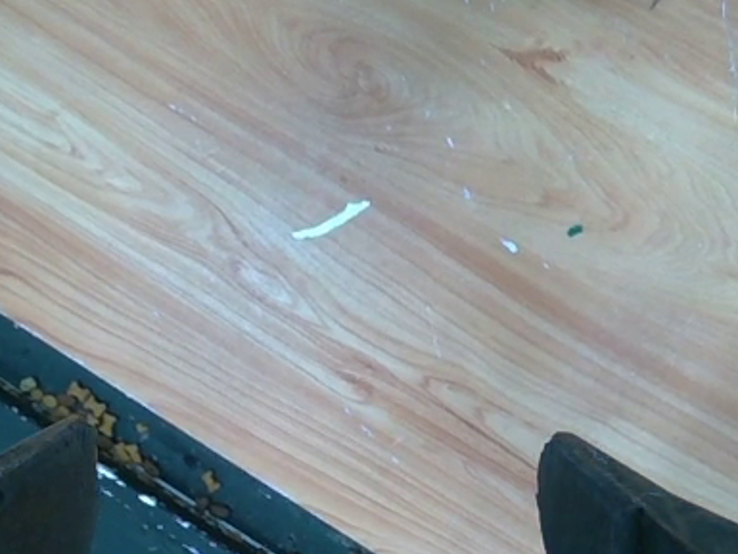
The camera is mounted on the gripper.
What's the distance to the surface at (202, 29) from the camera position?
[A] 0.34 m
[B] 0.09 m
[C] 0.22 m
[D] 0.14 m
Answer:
A
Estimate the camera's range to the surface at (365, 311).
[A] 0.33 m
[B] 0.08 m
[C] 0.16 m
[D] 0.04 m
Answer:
A
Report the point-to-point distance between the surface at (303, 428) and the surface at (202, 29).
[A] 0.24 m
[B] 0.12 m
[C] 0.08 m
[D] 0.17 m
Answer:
D
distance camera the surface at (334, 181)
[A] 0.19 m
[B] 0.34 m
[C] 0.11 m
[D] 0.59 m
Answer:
B
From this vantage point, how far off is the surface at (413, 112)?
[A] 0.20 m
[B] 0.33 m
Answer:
B
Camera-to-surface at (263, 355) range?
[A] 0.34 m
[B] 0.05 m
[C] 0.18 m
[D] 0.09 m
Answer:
A
